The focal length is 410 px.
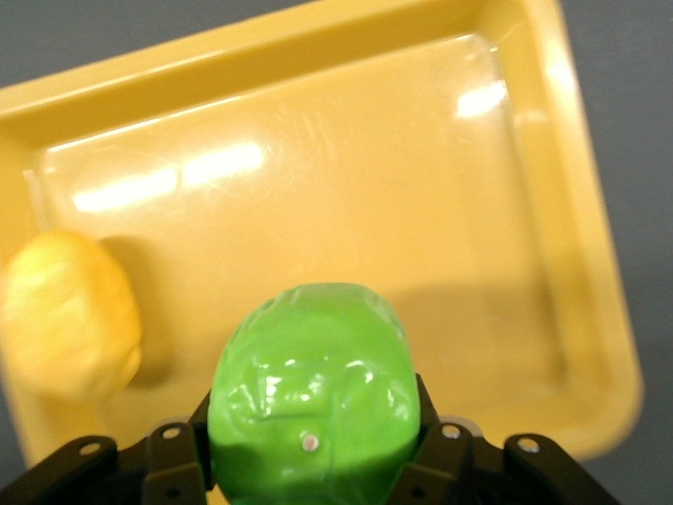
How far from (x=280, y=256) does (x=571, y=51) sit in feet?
0.654

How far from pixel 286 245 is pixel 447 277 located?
0.307 feet

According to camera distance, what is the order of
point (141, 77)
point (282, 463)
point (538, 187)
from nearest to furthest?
1. point (282, 463)
2. point (141, 77)
3. point (538, 187)

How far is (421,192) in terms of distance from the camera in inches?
9.09

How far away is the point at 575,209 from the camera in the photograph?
0.690 ft

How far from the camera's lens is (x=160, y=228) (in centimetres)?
23.2

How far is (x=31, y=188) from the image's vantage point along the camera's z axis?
0.231 meters

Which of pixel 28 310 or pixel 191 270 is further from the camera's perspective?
pixel 191 270

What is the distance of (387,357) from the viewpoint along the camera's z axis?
0.370ft

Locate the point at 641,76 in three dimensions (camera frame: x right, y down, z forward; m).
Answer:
(0.167, -0.098, 0.223)

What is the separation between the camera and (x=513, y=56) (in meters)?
0.222

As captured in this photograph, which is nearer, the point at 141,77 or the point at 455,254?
the point at 141,77

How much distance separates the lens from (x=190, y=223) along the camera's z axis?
0.761 feet

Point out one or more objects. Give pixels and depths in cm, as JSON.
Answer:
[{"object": "green apple", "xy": [312, 387], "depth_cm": 10.5}]

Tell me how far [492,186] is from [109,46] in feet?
0.764

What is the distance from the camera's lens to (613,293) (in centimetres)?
21.1

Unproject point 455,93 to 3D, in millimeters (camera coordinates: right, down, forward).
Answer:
(66, -91, 229)

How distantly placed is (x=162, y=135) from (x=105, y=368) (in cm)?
12.8
